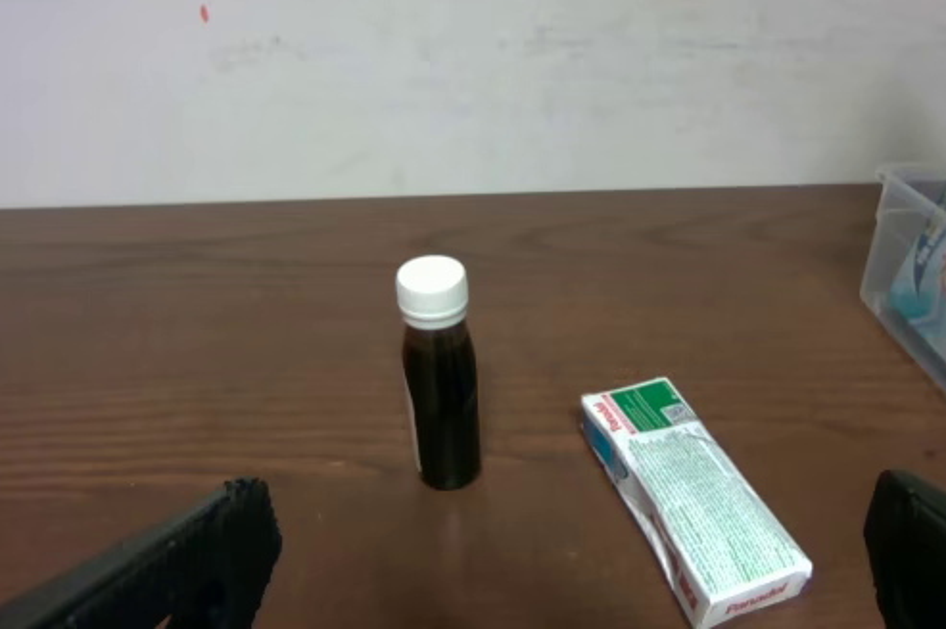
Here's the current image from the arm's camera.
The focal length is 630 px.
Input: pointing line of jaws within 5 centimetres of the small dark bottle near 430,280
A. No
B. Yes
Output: A
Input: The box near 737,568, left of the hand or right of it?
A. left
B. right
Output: B
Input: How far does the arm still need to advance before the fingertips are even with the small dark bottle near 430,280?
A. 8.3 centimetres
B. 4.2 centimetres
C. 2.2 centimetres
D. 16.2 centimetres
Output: D
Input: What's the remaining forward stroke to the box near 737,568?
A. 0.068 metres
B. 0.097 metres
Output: B
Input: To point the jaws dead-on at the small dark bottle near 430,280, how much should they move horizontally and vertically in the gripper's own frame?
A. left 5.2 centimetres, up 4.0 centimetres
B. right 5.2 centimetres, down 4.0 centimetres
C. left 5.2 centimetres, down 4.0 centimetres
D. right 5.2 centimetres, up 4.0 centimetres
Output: C
